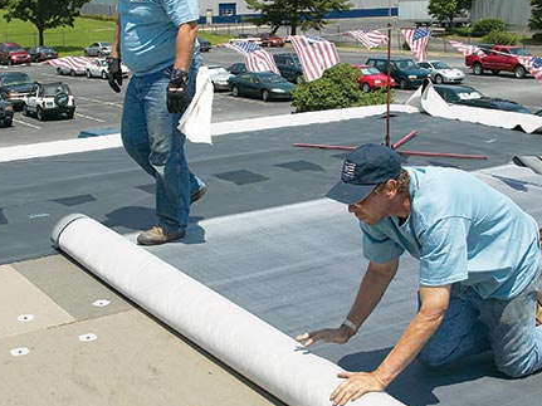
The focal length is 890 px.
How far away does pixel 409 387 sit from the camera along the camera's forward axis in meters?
3.58

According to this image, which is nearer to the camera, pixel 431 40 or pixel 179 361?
pixel 179 361

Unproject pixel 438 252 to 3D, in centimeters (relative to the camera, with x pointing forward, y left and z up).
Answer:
(318, -60, -17)

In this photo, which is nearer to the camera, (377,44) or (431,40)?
(377,44)

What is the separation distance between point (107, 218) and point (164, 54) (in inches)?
58.6

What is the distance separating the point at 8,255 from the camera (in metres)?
5.51

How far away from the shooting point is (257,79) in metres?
34.3

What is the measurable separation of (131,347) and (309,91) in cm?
1841

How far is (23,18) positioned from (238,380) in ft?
177

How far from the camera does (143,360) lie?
4.02 m

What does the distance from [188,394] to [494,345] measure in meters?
1.27

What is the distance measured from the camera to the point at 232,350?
379 centimetres

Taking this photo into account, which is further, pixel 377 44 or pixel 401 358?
pixel 377 44

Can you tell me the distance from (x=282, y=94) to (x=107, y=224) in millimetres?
27882

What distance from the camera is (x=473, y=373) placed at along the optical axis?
3707 mm

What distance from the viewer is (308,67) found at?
716 inches

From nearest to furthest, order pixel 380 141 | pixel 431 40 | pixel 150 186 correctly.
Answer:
pixel 150 186 < pixel 380 141 < pixel 431 40

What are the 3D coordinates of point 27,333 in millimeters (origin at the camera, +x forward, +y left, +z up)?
(4344, 1183, -633)

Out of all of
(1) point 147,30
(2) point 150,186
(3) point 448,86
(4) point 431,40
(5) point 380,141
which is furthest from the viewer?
(4) point 431,40

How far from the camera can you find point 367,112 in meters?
10.7

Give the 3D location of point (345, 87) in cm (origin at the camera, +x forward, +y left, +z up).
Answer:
(2211, -184, 287)

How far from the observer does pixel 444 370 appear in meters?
3.72

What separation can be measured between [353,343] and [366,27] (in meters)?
67.9
